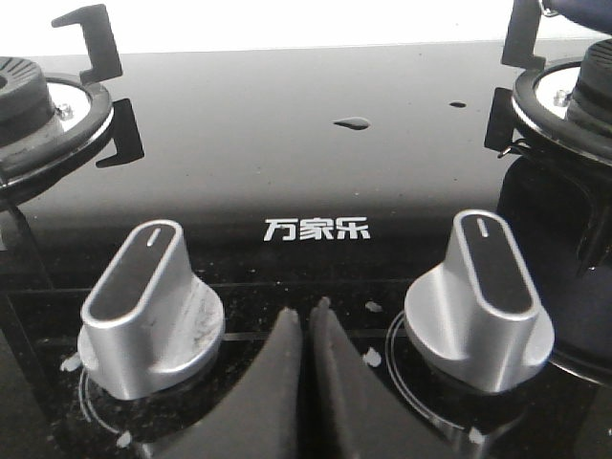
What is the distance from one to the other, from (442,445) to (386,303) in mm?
111

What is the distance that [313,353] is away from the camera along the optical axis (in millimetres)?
95

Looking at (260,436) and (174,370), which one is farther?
(174,370)

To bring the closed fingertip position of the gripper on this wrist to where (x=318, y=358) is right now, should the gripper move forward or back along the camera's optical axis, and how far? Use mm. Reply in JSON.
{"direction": "back", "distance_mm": 27}

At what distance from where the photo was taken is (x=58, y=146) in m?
0.267

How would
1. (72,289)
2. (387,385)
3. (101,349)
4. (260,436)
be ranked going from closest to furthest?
(260,436) → (101,349) → (387,385) → (72,289)

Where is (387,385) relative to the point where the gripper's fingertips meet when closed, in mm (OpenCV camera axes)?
(26, 22, 31)

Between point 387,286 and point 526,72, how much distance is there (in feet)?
0.768

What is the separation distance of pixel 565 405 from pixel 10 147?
28.8 centimetres

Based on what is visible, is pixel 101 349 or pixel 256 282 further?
pixel 256 282

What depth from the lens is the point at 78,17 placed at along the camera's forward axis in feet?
1.039

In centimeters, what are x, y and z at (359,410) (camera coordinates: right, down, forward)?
(0.8, 3.1, 7.2)

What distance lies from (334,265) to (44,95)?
22.0 centimetres

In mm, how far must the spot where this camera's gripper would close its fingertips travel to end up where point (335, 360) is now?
30

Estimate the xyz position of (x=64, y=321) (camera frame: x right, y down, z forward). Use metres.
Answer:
(-0.088, 0.041, 0.174)

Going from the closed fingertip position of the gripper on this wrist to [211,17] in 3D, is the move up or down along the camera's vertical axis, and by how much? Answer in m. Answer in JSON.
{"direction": "up", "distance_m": 0.238}

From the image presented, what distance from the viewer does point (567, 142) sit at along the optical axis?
260 millimetres

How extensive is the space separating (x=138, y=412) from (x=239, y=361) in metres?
0.033

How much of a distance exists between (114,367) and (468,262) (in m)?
0.103

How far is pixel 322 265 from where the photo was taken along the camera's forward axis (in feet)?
0.640

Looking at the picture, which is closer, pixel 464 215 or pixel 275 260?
pixel 464 215

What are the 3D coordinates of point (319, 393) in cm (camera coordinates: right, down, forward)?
(0.2, 3.3, 8.5)

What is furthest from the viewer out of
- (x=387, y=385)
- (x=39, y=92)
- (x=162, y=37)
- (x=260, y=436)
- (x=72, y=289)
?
(x=162, y=37)

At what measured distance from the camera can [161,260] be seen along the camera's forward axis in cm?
13.9

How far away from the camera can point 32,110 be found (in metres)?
0.281

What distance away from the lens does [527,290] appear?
12.5 cm

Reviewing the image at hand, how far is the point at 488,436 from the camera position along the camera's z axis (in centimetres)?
13.4
